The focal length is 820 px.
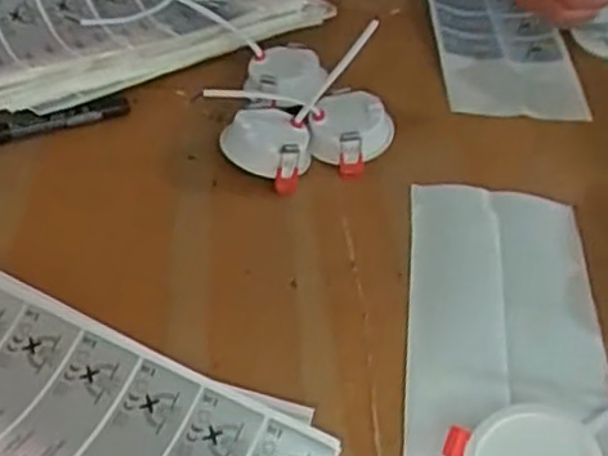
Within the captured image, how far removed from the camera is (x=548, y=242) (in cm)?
58.8

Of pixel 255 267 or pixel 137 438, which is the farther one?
pixel 255 267

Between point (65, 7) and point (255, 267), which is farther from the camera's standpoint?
point (65, 7)

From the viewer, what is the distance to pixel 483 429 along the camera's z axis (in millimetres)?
454

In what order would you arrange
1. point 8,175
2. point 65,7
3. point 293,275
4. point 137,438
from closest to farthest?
point 137,438 → point 293,275 → point 8,175 → point 65,7

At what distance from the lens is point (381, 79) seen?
0.654 metres

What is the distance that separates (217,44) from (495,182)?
0.847ft

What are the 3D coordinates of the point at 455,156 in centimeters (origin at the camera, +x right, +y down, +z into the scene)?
(11.9, -5.6, 64.6)

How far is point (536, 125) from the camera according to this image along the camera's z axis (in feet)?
2.243

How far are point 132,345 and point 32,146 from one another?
0.747 feet

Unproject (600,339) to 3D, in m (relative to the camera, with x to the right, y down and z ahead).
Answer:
(0.196, 0.074, 0.545)

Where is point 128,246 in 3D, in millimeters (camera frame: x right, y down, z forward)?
(-127, 14, 587)

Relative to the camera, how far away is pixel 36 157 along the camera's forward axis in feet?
2.074

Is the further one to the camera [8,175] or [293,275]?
[8,175]

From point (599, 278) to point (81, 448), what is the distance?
360 mm

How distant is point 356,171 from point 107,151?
0.196 meters

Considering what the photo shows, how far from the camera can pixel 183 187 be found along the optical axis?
621 millimetres

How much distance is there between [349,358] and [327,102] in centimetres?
23.1

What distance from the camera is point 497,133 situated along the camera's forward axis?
0.672 m

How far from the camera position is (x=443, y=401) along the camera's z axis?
49.7cm

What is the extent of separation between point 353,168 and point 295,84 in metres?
0.094

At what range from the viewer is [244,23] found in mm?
699

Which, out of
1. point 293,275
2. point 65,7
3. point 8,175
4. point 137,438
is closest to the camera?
point 137,438
